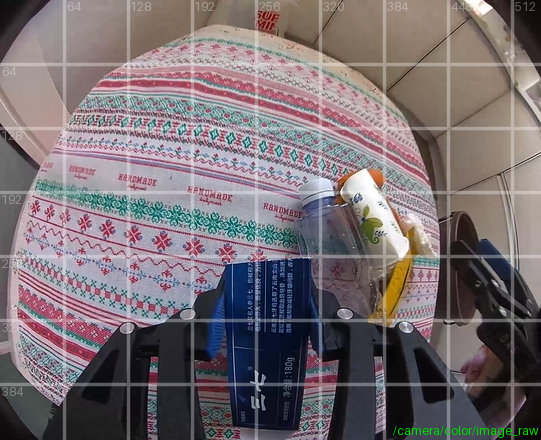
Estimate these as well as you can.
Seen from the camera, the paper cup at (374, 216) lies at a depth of 15.3cm.
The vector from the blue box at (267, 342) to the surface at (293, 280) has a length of 3.2cm.
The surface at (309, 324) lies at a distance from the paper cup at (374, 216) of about 11.0cm.
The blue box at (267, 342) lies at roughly 8.6cm from the camera.
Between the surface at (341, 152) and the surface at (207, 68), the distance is 22.1cm.
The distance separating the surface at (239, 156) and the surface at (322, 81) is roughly 22.8cm.
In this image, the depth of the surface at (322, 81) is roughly 28.6cm.
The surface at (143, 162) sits 17.0cm from the camera.
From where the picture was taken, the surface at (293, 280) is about 9.1cm away.
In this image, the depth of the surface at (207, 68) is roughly 22.3cm.
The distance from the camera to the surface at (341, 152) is 25.1cm.
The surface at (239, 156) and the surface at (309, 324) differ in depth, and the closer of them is the surface at (309, 324).
